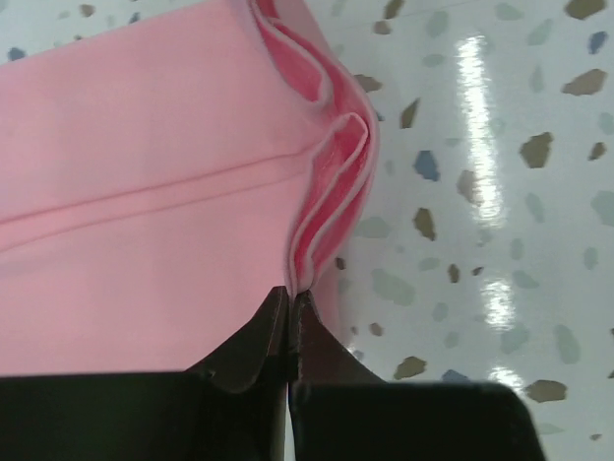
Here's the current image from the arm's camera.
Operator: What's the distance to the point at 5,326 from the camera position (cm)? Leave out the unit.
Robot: 26.9
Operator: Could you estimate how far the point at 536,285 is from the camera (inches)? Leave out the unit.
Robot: 7.9
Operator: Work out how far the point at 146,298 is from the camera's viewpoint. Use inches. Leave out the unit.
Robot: 9.6
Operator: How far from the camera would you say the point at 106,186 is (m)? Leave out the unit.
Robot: 0.249
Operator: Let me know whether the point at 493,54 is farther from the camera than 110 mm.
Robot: yes
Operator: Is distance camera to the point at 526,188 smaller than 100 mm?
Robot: no
